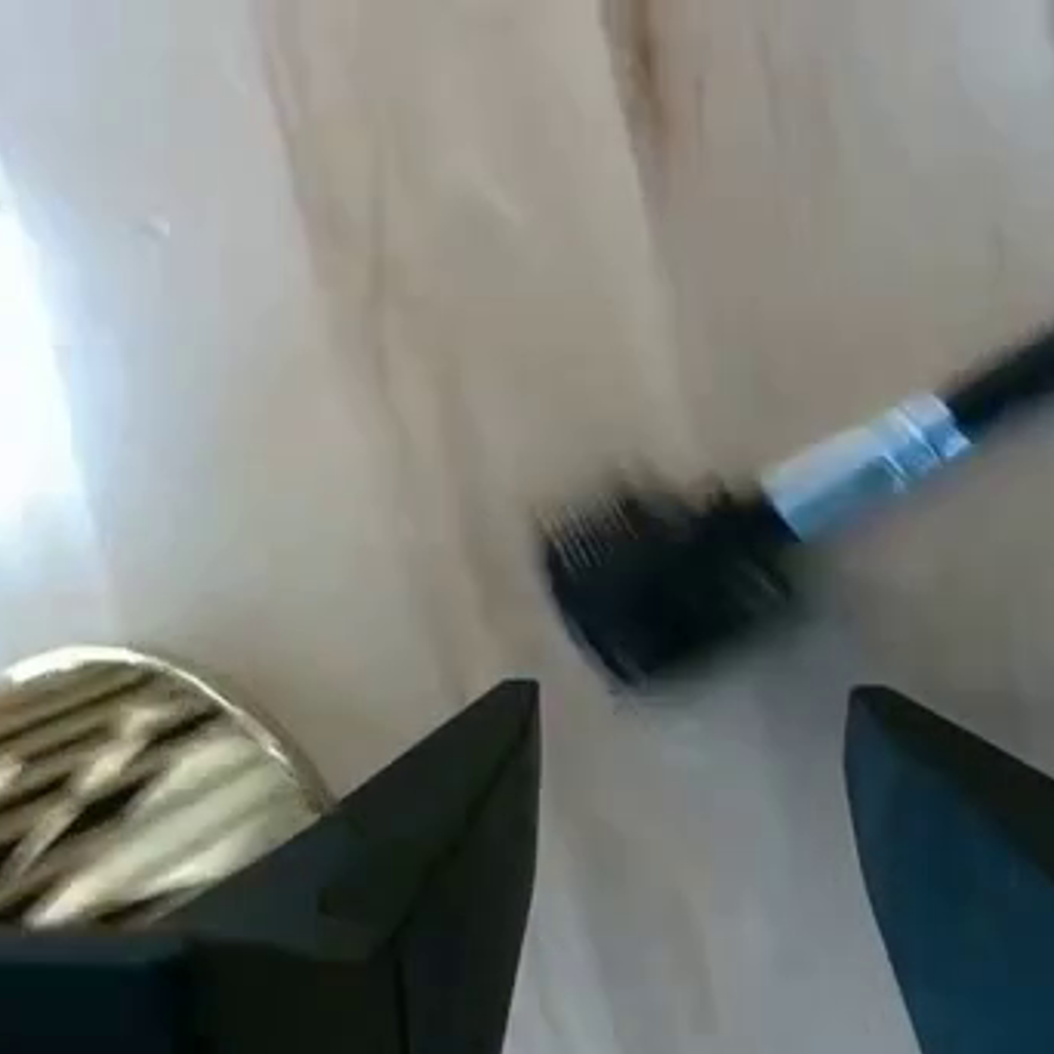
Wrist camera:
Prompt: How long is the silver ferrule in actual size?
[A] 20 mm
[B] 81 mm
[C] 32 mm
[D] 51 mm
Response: A

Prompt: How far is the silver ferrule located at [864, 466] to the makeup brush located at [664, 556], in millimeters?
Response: 23 mm.

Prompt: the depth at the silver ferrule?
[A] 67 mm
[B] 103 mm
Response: B

